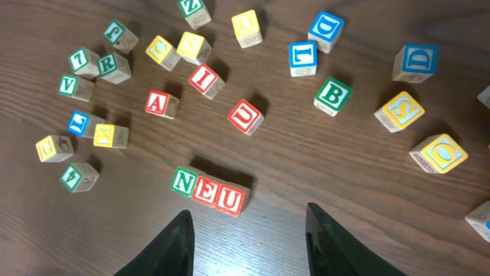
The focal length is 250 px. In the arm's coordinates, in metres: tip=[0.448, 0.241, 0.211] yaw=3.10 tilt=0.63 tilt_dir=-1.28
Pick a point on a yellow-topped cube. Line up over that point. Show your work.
Yellow-topped cube: at (246, 22)
Where the gripper would land: (283, 193)
Error right in the picture ~ -0.038 m
Error up in the picture ~ 0.206 m
Picture right, in the arm's axes = (cos(yaw), sin(yaw)) = (cos(3.10), sin(3.10)) = (-0.999, 0.042)
Picture up, in the arm's axes = (-sin(yaw), cos(yaw)) = (-0.042, -0.999)
Move = error right * picture right + error up * picture up = -0.038 * (-0.999, 0.042) + 0.206 * (-0.042, -0.999) = (0.029, -0.207) m
Goal = tip + move = (0.448, 0.241) + (0.029, -0.207) = (0.477, 0.034) m
Distance to move = sqrt(0.029**2 + (-0.207)**2) = 0.209 m
Lined up before the move (within 0.02 m)? 0.209 >= 0.02, so no
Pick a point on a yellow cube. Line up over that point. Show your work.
Yellow cube: at (399, 113)
Where the gripper would land: (283, 193)
Error right in the picture ~ 0.123 m
Error up in the picture ~ 0.085 m
Picture right, in the arm's axes = (cos(yaw), sin(yaw)) = (cos(3.10), sin(3.10)) = (-0.999, 0.042)
Picture up, in the arm's axes = (-sin(yaw), cos(yaw)) = (-0.042, -0.999)
Move = error right * picture right + error up * picture up = 0.123 * (-0.999, 0.042) + 0.085 * (-0.042, -0.999) = (-0.126, -0.080) m
Goal = tip + move = (0.448, 0.241) + (-0.126, -0.080) = (0.322, 0.161) m
Distance to move = sqrt((-0.126)**2 + (-0.080)**2) = 0.149 m
Lined up before the move (within 0.02 m)? 0.149 >= 0.02, so no
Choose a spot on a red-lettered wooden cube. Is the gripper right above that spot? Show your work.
Red-lettered wooden cube: at (246, 117)
Where the gripper would land: (283, 193)
Error right in the picture ~ -0.039 m
Error up in the picture ~ 0.088 m
Picture right, in the arm's axes = (cos(yaw), sin(yaw)) = (cos(3.10), sin(3.10)) = (-0.999, 0.042)
Picture up, in the arm's axes = (-sin(yaw), cos(yaw)) = (-0.042, -0.999)
Move = error right * picture right + error up * picture up = -0.039 * (-0.999, 0.042) + 0.088 * (-0.042, -0.999) = (0.035, -0.090) m
Goal = tip + move = (0.448, 0.241) + (0.035, -0.090) = (0.483, 0.151) m
Distance to move = sqrt(0.035**2 + (-0.090)**2) = 0.097 m
Lined up (within 0.02 m)? 0.097 >= 0.02, so no
